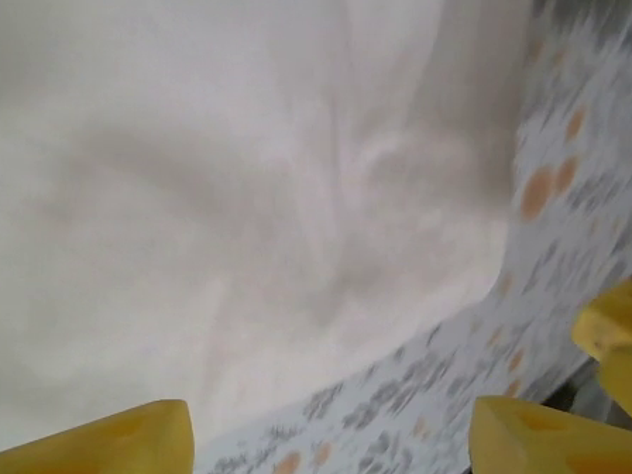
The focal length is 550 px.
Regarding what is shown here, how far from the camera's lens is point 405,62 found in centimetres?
23.3

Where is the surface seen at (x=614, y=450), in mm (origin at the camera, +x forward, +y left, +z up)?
(71, -39, -28)

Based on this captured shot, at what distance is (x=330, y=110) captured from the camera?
21.5 cm

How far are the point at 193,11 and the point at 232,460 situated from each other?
19.4 centimetres

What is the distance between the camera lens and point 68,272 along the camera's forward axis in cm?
16.8

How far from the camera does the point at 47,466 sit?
0.072m

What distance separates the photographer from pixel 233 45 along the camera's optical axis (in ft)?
0.577

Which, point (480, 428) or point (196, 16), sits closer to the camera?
point (480, 428)

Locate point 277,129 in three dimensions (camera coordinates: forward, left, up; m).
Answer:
(0.200, 0.014, 0.039)

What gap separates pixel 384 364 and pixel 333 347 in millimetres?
66

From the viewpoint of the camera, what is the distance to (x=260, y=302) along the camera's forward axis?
227mm

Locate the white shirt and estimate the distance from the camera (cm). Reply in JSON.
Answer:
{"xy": [178, 164], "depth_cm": 17.9}

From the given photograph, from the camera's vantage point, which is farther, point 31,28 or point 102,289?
point 102,289

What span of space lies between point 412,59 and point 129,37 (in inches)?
5.01

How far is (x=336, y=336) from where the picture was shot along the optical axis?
26.2 centimetres

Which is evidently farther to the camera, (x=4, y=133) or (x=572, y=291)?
(x=572, y=291)

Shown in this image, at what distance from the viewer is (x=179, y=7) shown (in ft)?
0.524
